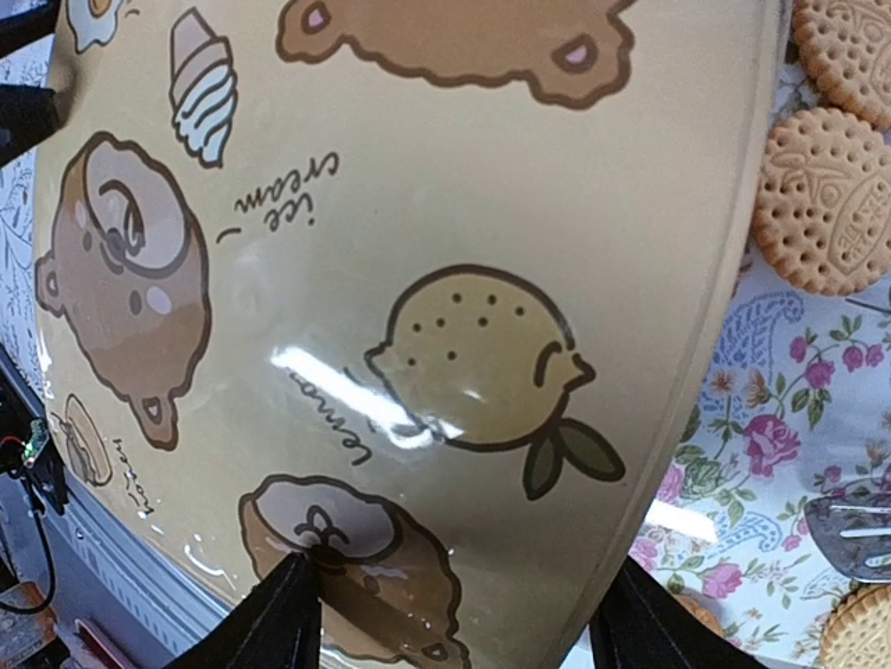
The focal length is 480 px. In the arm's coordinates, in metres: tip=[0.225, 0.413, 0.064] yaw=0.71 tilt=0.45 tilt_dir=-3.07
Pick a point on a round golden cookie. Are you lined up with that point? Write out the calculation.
Round golden cookie: pixel (822, 230)
Going straight down, the gripper lands at: (453, 574)
Offset right in the image ~ 0.082 m
Offset up in the image ~ 0.074 m
Image right, in the arm's axes = (cos(yaw), sin(yaw)) = (cos(0.71), sin(0.71)) = (0.758, 0.652)
Image up, in the arm's axes = (-sin(yaw), cos(yaw)) = (-0.652, 0.758)
Move = offset right * image right + offset up * image up = 0.082 * (0.758, 0.652) + 0.074 * (-0.652, 0.758) = (0.014, 0.110) m
Goal = tip + move = (0.225, 0.413) + (0.014, 0.110) = (0.239, 0.523) m
Distance to move = sqrt(0.014**2 + 0.110**2) = 0.111 m
Lined up (within 0.02 m)? 0.111 >= 0.02, so no
